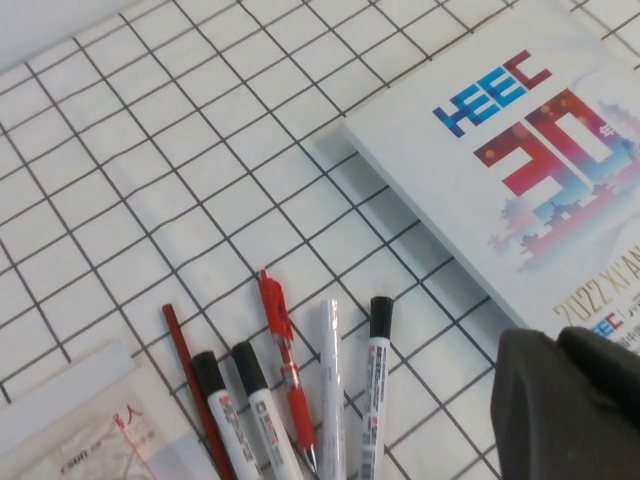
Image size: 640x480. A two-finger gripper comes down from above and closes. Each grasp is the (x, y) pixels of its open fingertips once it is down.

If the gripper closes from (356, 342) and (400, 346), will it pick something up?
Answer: Yes

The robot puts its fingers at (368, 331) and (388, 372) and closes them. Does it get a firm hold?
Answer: No

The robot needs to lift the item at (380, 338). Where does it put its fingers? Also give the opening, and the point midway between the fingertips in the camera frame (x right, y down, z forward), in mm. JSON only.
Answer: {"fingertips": [[352, 350], [404, 355]], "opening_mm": 36, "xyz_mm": [45, 73, 426]}

